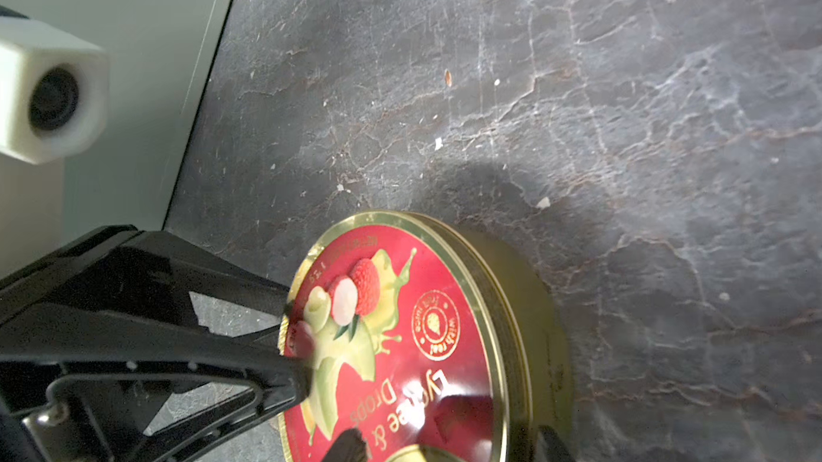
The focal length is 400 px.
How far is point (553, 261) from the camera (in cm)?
12.6
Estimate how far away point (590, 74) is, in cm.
12.4
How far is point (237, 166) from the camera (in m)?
0.28
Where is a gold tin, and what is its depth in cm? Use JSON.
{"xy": [439, 370], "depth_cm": 9.9}
